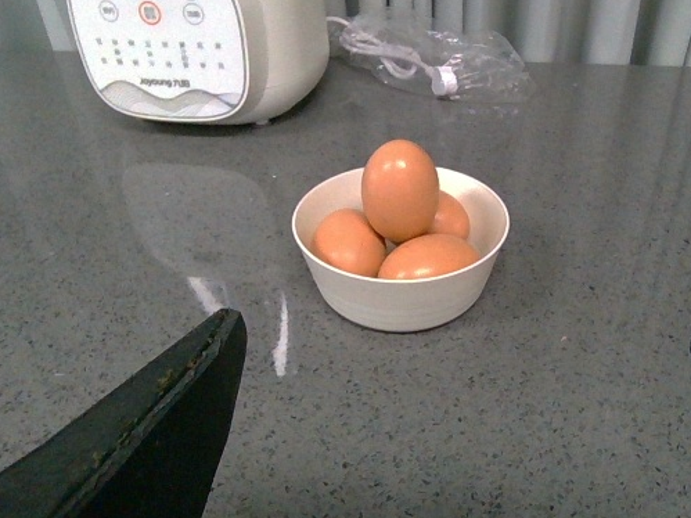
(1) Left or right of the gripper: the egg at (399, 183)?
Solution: left
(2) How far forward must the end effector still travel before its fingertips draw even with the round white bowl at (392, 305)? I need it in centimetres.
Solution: about 13.3 centimetres
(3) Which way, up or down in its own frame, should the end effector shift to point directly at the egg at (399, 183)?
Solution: down
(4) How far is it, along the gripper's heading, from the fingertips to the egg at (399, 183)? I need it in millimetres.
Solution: about 173 millimetres
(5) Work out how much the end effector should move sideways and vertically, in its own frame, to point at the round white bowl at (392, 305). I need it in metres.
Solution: left 0.019 metres and down 0.110 metres
